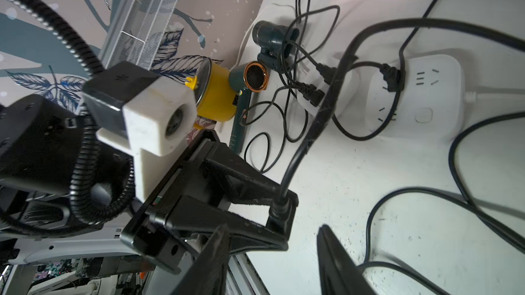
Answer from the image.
1. Quick check: fingertips to the white power strip at x=427, y=118, along the approach axis, how far?
5.4 inches
2. The white power strip at x=427, y=118, left or right of the fingertips, and how much?
right 6.7 inches
